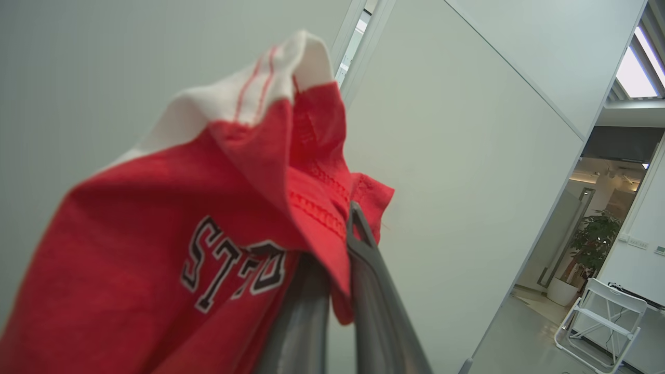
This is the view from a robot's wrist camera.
In the real scene, pixel (x=438, y=346) and pixel (x=284, y=15) are separated by 46 inches, point to point.
Pixel (x=433, y=351) appears at a camera distance of 37 inches.
Depth-wise, of pixel (x=549, y=266) and pixel (x=438, y=346), the nearer is pixel (x=438, y=346).
The range from the camera to pixel (x=456, y=357) is 40 inches.
